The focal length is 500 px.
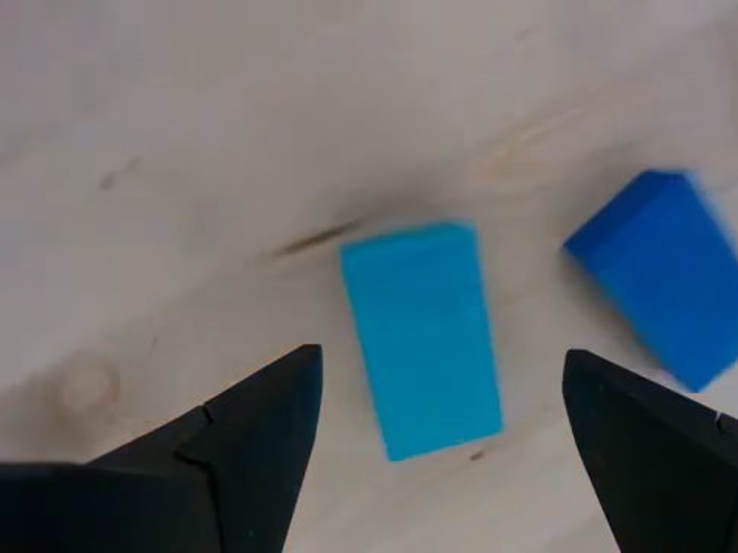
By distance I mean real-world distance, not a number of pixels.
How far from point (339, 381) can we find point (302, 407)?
0.207 feet

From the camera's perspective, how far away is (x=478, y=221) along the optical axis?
0.144 m

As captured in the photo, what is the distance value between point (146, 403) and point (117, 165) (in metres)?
0.067

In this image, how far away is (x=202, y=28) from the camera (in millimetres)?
122

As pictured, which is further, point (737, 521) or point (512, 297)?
point (512, 297)

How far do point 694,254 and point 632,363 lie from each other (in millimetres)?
46

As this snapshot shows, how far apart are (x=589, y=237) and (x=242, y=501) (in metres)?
0.119

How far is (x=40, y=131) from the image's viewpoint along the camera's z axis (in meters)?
0.124

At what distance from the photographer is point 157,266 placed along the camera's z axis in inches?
5.35

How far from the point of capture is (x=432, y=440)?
0.143 metres

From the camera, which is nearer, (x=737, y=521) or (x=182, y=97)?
(x=737, y=521)

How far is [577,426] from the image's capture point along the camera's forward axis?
0.315ft

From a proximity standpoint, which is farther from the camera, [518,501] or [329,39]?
[518,501]

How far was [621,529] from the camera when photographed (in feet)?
0.264

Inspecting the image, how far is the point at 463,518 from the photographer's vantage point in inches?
6.87

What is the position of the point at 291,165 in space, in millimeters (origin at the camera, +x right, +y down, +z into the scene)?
(-20, -29, 133)

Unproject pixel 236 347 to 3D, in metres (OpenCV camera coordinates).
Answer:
(-0.038, 0.021, 0.145)
